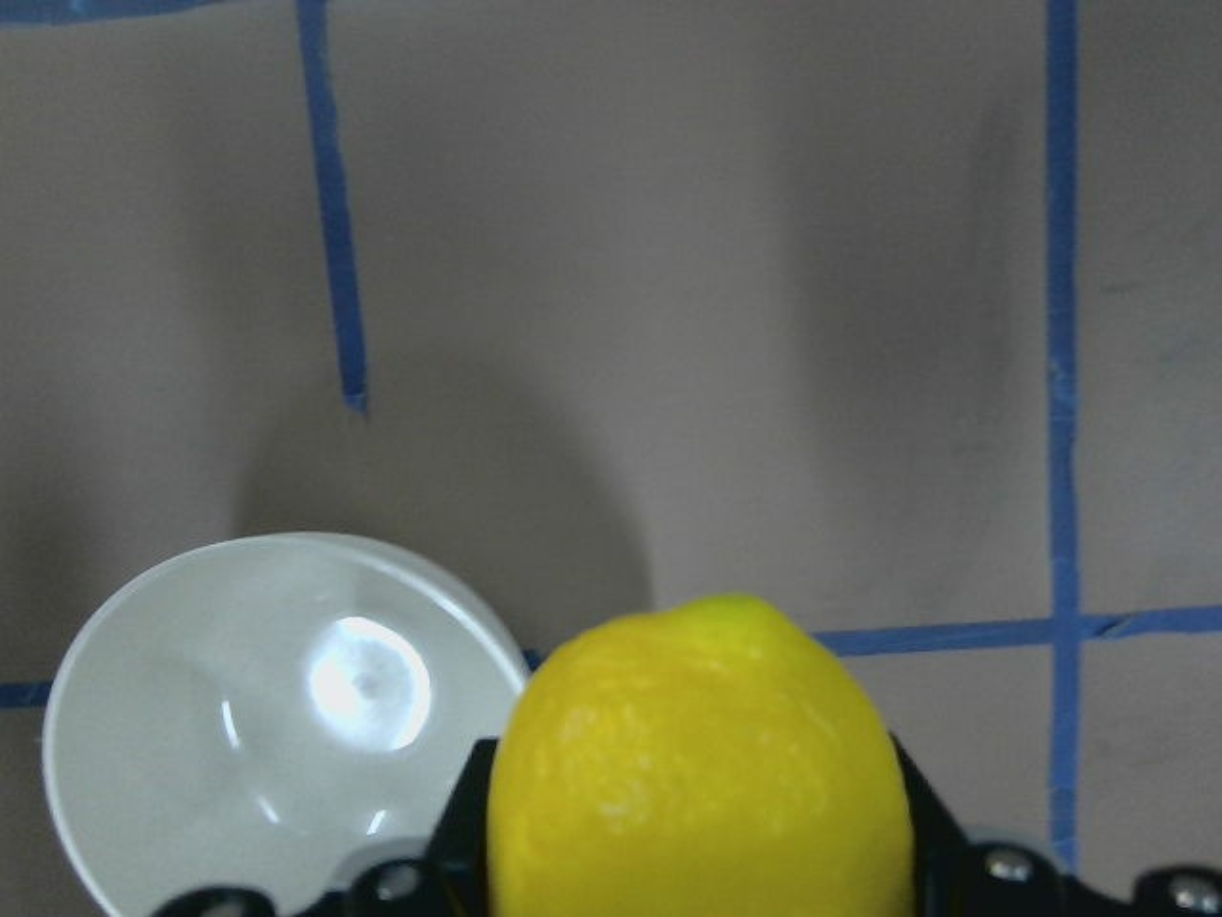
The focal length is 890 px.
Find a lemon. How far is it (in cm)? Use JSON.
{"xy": [697, 765], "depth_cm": 11.9}
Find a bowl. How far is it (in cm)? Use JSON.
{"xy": [270, 707], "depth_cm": 32.8}
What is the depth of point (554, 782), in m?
0.124
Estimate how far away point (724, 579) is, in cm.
32.1
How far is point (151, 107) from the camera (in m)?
0.299
